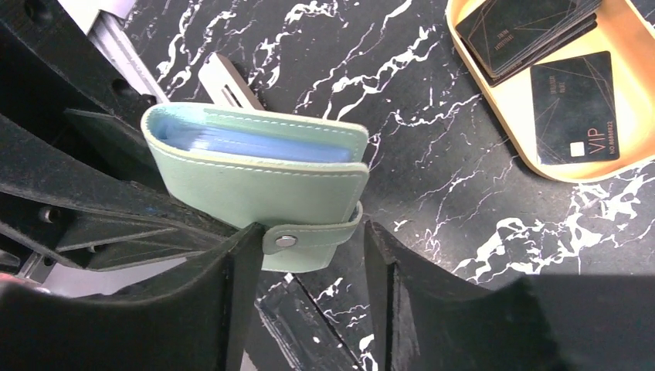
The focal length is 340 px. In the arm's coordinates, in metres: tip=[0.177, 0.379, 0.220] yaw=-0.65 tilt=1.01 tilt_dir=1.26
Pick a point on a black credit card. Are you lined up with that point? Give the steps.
Black credit card: pixel (576, 129)
Where the gripper would land if it went straight down: (310, 228)
Gap right in the picture ≈ 0.134 m
Gap up in the picture ≈ 0.069 m
Picture right, in the arm's axes = (cos(yaw), sin(yaw)) = (cos(-0.65), sin(-0.65)) = (0.796, -0.605)
Picture up, in the arm's axes = (-sin(yaw), cos(yaw)) = (0.605, 0.796)
Move = gap right × picture right + gap up × picture up = 0.134 × (0.796, -0.605) + 0.069 × (0.605, 0.796) = (0.148, -0.026) m
Target = tip + move = (0.177, 0.379) + (0.148, -0.026) = (0.325, 0.353) m
Distance to move = √(0.148² + (-0.026)²) = 0.150 m
Lined up (within 0.02 m)? 0.150 ≥ 0.02, so no
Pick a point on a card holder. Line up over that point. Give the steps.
Card holder: pixel (296, 195)
Where the gripper would land if it went straight down: (310, 228)
Gap right in the picture ≈ 0.010 m, after correcting for the viewing angle (in raw pixels, the point is left of the landing spot)
Gap up in the picture ≈ 0.014 m
Picture right, in the arm's axes = (cos(yaw), sin(yaw)) = (cos(-0.65), sin(-0.65)) = (0.796, -0.605)
Picture up, in the arm's axes = (-sin(yaw), cos(yaw)) = (0.605, 0.796)
Move = gap right × picture right + gap up × picture up = 0.010 × (0.796, -0.605) + 0.014 × (0.605, 0.796) = (0.016, 0.005) m
Target = tip + move = (0.177, 0.379) + (0.016, 0.005) = (0.193, 0.384) m
Distance to move = √(0.016² + 0.005²) = 0.017 m
Lined up before the move (within 0.02 m)? 0.017 < 0.02, so yes
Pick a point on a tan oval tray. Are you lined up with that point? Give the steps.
Tan oval tray: pixel (622, 35)
Where the gripper would land if it went straight down: (310, 228)
Gap right in the picture ≈ 0.163 m
Gap up in the picture ≈ 0.135 m
Picture right, in the arm's axes = (cos(yaw), sin(yaw)) = (cos(-0.65), sin(-0.65)) = (0.796, -0.605)
Picture up, in the arm's axes = (-sin(yaw), cos(yaw)) = (0.605, 0.796)
Move = gap right × picture right + gap up × picture up = 0.163 × (0.796, -0.605) + 0.135 × (0.605, 0.796) = (0.211, 0.009) m
Target = tip + move = (0.177, 0.379) + (0.211, 0.009) = (0.388, 0.388) m
Distance to move = √(0.211² + 0.009²) = 0.211 m
Lined up (within 0.02 m)? 0.211 ≥ 0.02, so no
